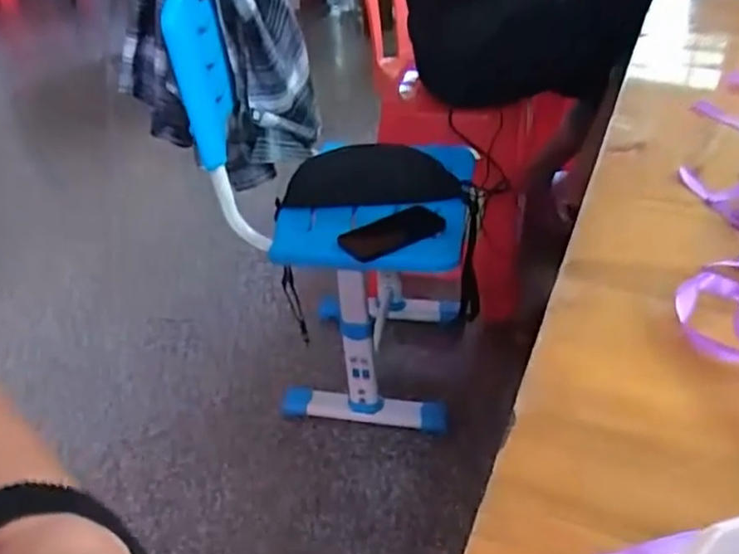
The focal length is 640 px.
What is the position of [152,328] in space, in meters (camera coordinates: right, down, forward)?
(-0.541, 0.134, 1.564)

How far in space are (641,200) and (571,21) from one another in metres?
1.07

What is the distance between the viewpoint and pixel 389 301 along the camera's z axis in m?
1.46

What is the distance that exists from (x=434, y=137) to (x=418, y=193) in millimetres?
215

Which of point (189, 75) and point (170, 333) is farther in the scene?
point (170, 333)

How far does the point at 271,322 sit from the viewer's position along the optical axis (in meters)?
1.54

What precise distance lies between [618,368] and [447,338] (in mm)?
1104

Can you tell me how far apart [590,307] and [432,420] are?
0.91 metres

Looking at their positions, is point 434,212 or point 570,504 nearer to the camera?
point 570,504

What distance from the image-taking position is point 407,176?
3.678 ft

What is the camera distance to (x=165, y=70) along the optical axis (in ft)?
3.38

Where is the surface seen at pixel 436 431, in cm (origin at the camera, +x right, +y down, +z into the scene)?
(12.6, 30.1, 120.3)

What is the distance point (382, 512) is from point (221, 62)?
80.2 centimetres

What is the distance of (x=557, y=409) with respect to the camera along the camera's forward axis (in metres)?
0.29

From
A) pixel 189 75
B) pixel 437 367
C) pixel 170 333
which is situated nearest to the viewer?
pixel 189 75

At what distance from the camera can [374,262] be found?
979 mm

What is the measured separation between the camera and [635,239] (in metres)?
0.39

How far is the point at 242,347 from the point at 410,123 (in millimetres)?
620

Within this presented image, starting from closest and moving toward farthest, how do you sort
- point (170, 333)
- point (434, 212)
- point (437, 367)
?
1. point (434, 212)
2. point (437, 367)
3. point (170, 333)

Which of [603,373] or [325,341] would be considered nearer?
[603,373]

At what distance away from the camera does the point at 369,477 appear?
1.15 meters

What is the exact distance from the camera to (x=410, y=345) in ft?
4.67

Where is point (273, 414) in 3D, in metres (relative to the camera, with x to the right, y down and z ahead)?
(-0.201, 0.289, 1.297)
